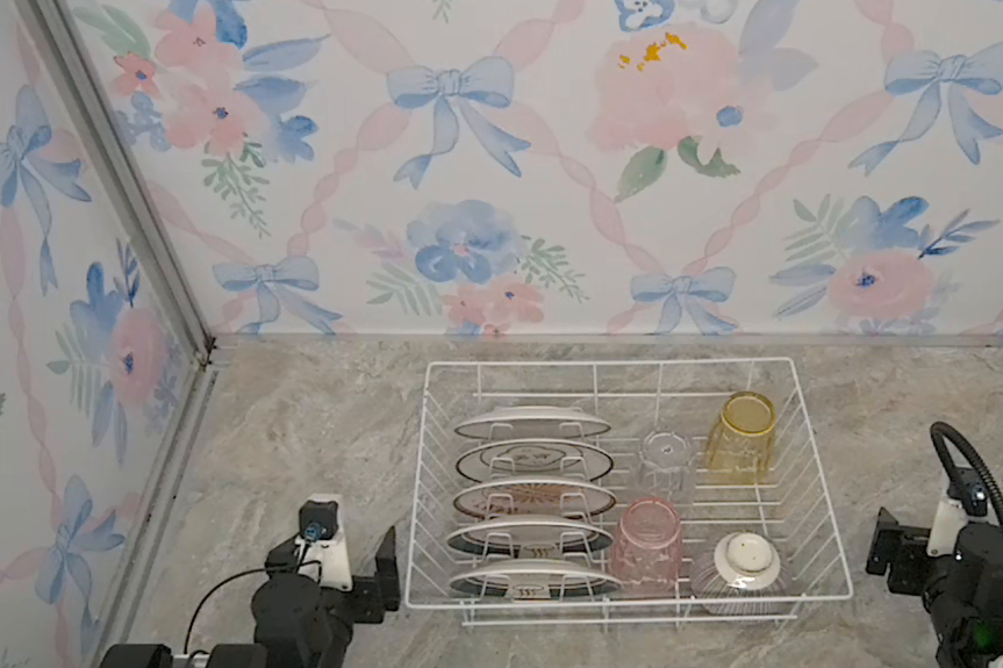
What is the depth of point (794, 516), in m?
1.004
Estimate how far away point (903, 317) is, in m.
1.248
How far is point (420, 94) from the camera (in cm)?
98.8
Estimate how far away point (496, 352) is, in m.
1.218
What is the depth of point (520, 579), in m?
0.973
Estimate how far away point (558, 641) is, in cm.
94.6
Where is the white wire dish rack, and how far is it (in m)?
(643, 493), 0.991 m
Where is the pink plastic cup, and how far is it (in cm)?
(646, 551), 90.0 cm
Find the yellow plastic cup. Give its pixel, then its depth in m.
(738, 451), 1.005 m
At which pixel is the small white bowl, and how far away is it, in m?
(745, 561), 0.922 m
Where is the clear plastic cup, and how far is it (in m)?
(664, 455), 0.966 m
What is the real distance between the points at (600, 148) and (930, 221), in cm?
44.3
